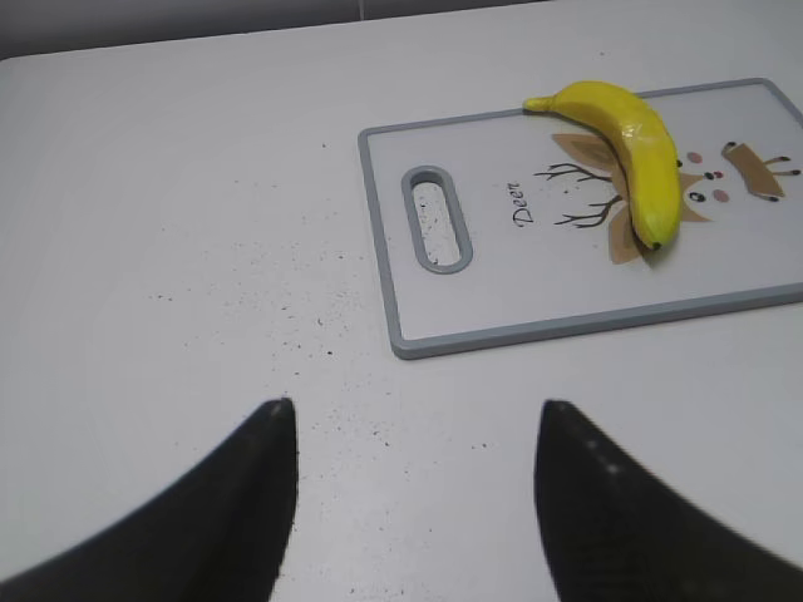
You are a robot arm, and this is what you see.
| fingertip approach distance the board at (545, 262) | 31.1 cm |
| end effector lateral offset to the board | 9.4 cm to the right |
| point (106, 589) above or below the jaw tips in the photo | below |
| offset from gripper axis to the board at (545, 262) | 9.4 cm to the right, 6.6 cm down |
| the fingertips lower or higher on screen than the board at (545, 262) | lower |
